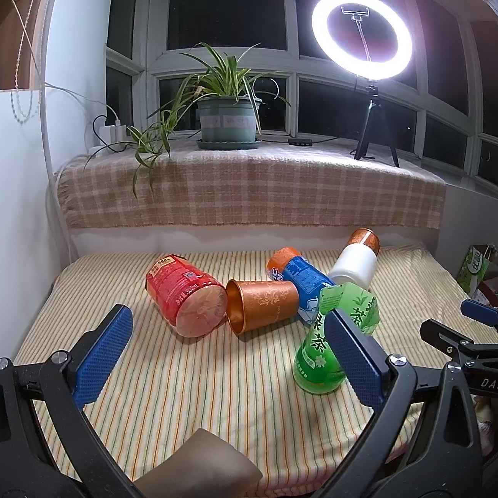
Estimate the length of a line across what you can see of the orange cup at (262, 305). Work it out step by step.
True size ≈ 5.8 cm
Opposite edges: (262, 281), (262, 326)
Apparent size = 326 - 281 = 45 px
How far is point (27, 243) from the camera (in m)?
0.339
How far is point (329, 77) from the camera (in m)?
0.862
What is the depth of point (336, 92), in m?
0.915
